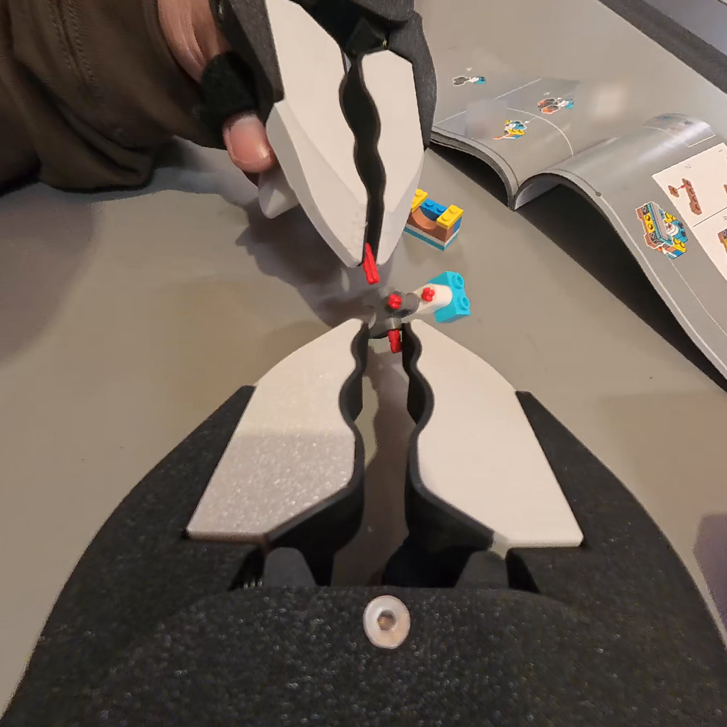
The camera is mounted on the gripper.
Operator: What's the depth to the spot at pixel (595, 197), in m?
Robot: 0.192 m.
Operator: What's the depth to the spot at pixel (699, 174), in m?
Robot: 0.210 m.
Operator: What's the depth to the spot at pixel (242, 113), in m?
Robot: 0.141 m.
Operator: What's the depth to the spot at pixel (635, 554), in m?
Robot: 0.061 m.
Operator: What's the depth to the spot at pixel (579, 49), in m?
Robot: 0.339 m.
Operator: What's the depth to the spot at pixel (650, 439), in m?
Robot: 0.170 m.
